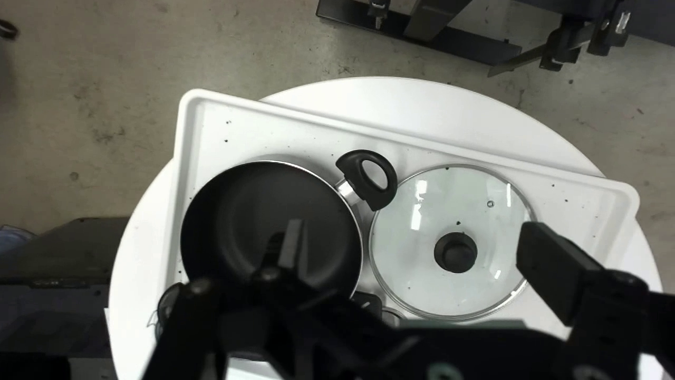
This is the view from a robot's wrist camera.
Edge to edge, the black knob at 455,251 spans 60 millimeters.
In camera coordinates, the black knob at 455,251 has a depth of 552 millimeters.
The segment joining the pot at 268,191 and the black knob at 455,251 has a length of 296 millimeters.
